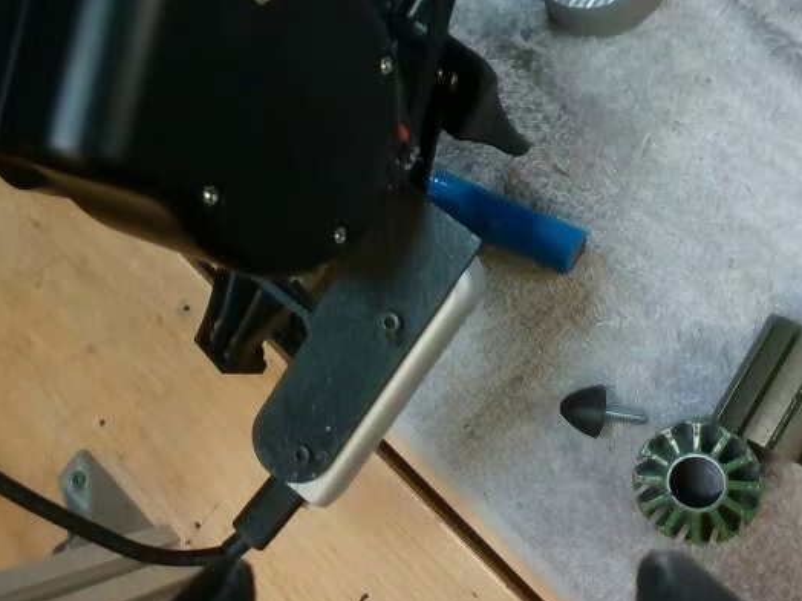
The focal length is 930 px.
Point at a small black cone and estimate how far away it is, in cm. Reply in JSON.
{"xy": [585, 409], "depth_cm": 34.2}
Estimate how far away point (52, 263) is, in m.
0.448
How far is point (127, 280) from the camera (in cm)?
43.2
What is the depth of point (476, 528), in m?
0.373
